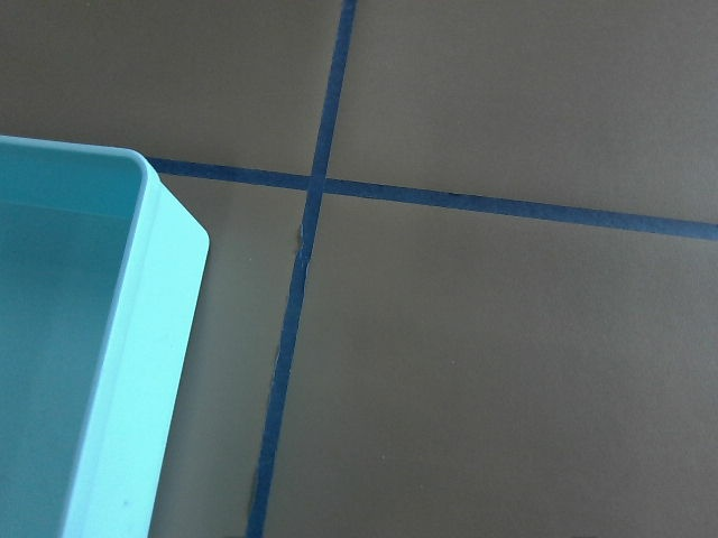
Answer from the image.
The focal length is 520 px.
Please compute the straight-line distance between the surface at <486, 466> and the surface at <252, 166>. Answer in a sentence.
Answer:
In the real scene, the surface at <486, 466> and the surface at <252, 166> are separated by 23.7 cm, point to point.
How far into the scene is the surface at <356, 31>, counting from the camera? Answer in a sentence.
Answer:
The photo places the surface at <356, 31> at a depth of 35.9 cm.
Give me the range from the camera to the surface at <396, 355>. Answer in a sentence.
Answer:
The camera is separated from the surface at <396, 355> by 31.4 cm.
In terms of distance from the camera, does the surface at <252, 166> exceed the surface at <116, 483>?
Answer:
yes
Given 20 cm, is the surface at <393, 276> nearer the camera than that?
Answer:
no
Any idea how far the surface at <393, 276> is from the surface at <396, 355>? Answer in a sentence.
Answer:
The straight-line distance between the surface at <393, 276> and the surface at <396, 355> is 4.9 cm.
